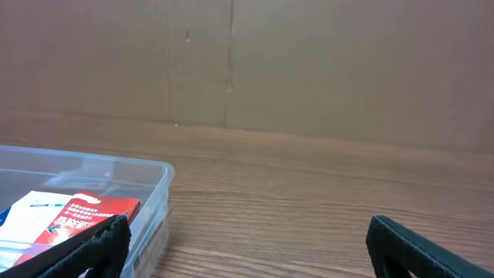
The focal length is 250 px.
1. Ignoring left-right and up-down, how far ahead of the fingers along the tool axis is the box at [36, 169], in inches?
7.8 inches.
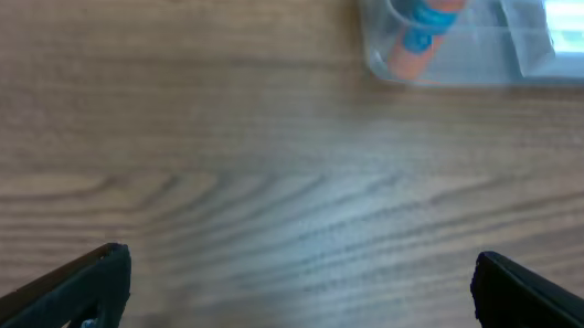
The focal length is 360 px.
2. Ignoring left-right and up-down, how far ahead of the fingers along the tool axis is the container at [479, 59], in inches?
8.2 inches.
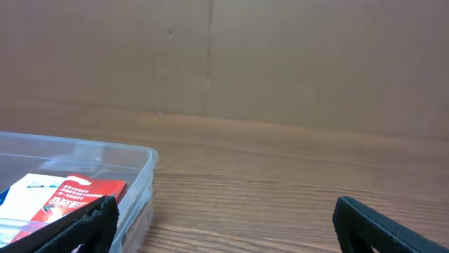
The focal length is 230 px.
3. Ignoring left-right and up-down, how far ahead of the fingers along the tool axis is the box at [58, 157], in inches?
7.7 inches.
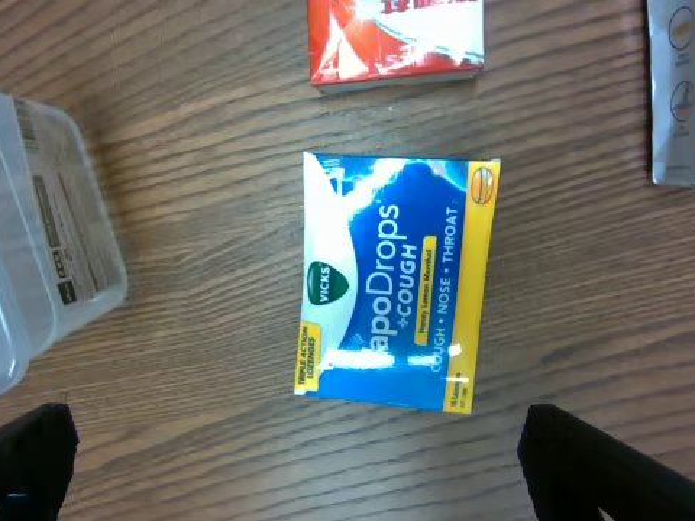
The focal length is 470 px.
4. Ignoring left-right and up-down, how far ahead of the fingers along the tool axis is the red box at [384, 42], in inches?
5.5 inches.
